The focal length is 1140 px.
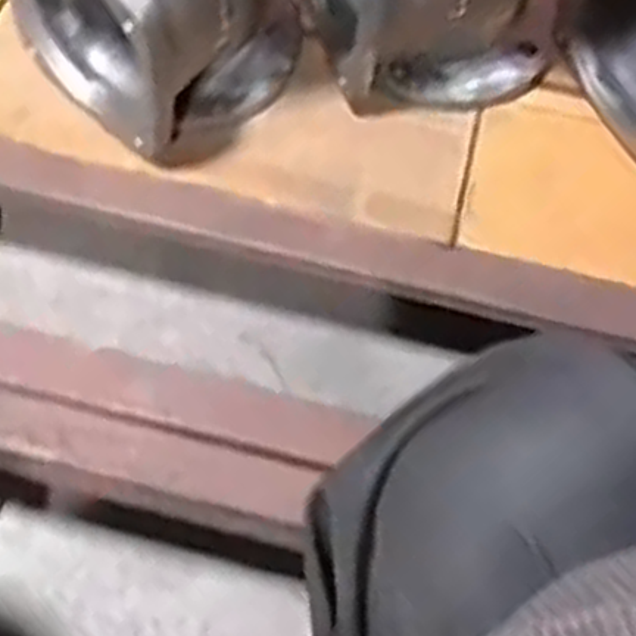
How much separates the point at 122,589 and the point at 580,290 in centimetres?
36.9

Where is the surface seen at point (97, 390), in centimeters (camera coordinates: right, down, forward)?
(-14.0, 4.6, 72.3)

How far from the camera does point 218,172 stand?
2.646 ft

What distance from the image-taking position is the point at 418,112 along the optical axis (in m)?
0.85

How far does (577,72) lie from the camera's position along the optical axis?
34.56 inches

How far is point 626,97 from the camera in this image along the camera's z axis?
85.7 centimetres

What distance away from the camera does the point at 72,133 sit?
802 millimetres

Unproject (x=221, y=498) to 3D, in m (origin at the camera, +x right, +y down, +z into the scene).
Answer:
(-0.061, 0.112, 0.716)

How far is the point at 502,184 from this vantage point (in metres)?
0.82

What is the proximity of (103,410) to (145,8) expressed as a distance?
0.823 ft

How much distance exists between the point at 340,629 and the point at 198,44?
46.6 centimetres

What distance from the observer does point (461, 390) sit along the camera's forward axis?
380mm

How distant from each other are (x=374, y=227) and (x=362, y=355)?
0.451ft

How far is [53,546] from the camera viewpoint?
78.8cm

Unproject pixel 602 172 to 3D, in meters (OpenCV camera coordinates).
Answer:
(0.208, -0.107, 0.836)

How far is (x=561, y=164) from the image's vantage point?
2.749ft
